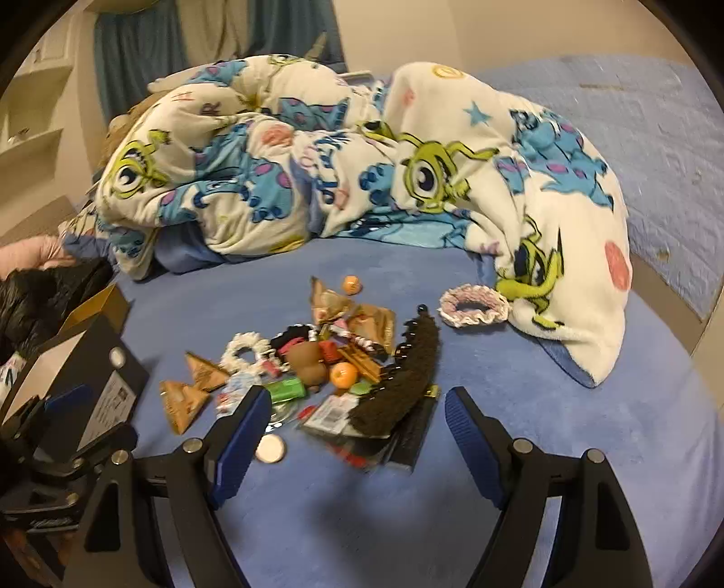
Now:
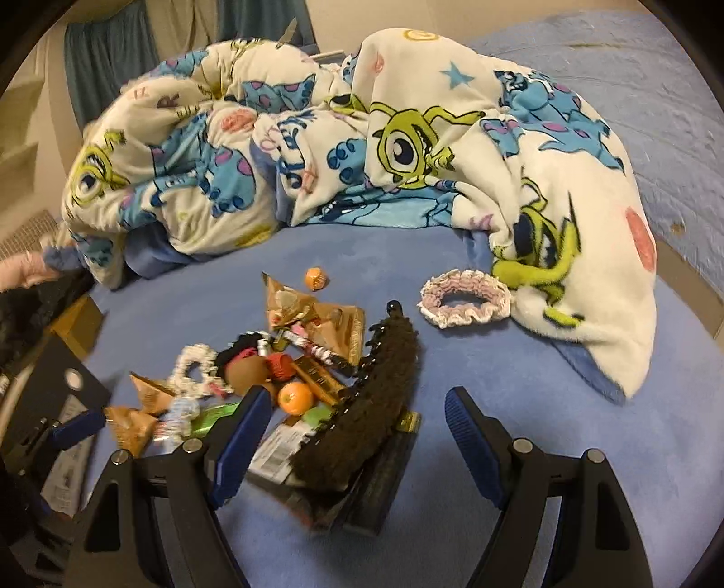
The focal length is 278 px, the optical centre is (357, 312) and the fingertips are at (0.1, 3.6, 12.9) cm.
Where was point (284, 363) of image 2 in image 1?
[333, 349]
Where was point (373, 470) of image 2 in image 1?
[408, 423]
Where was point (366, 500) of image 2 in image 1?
[404, 445]
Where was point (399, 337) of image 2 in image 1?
[426, 331]
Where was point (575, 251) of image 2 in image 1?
[559, 273]
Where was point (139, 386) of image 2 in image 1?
[193, 364]
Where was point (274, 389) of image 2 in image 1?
[324, 368]
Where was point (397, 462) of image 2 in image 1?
[425, 418]
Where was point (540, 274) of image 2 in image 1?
[531, 290]
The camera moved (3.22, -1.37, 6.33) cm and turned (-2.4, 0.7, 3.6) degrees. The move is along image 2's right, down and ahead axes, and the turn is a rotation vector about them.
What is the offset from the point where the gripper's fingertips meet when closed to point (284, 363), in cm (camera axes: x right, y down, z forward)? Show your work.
In image 1: (333, 349)
Lens distortion: small
Corrected for the turn = (333, 349) rotated by (2.4, -0.7, -3.6) degrees = (332, 339)
Disparity in x = 332 − 284 = 48 px
Pixels from centre = 332 − 357 = -25 px
Depth = (focal length × move right − pixels from centre × move ahead) / disparity = (278 × 3.22 − (-25) × 6.33) / 48 = (895.16 − (-158.25)) / 48 = 1053.41 / 48 = 21.9 cm
Right of the camera ≈ -5.9 cm
Down from the camera ≈ 4.2 cm
From the fingertips = (right, down, depth) − fingertips = (-5.9, 4.2, 21.9) − (0.1, 3.6, 12.9) = (-6.0, 0.6, 9.0) cm
Between the fingers? no
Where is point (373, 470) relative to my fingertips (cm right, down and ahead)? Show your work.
In image 1: (408, 423)
Lens distortion: too large to triangulate
Estimated depth ≈ 13.5 cm
Right of the camera ≈ 0.9 cm
Down from the camera ≈ 8.7 cm
From the fingertips = (right, down, depth) − fingertips = (0.9, 8.7, 13.5) − (0.1, 3.6, 12.9) = (0.8, 5.1, 0.6) cm
Between the fingers? no
